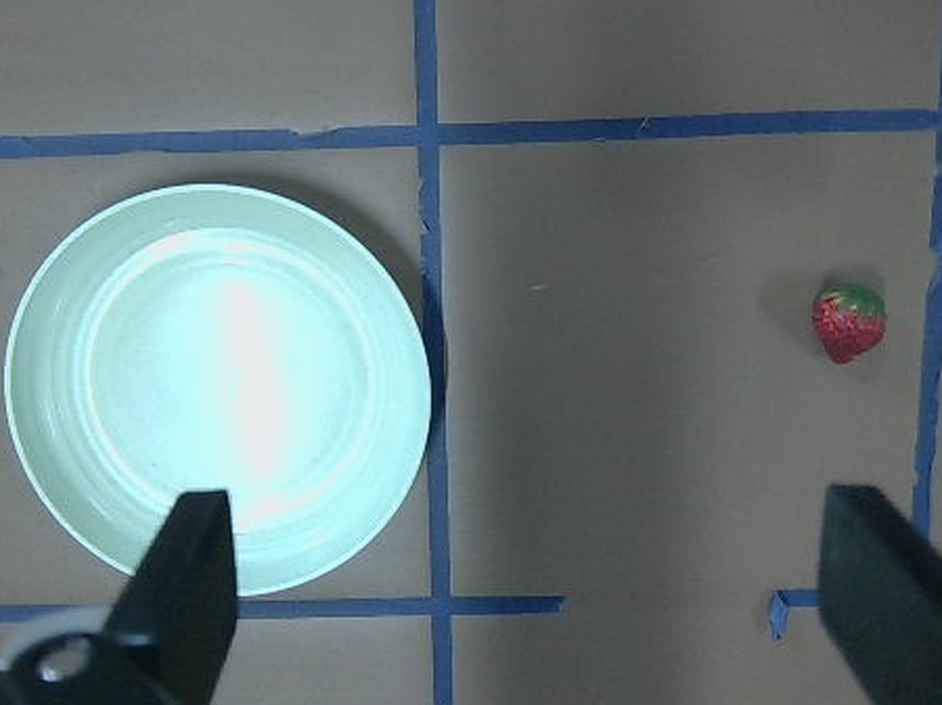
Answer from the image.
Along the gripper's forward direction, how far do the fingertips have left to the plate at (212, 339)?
298 millimetres
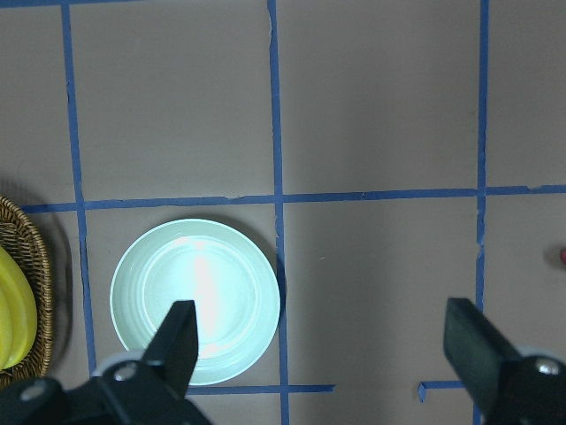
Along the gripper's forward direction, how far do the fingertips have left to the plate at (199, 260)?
316 millimetres
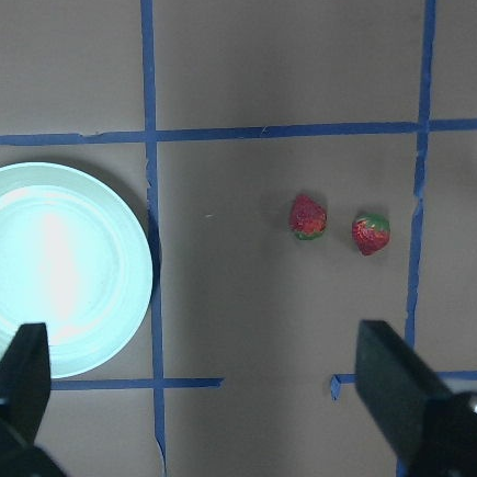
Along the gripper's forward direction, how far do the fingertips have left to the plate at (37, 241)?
297 millimetres
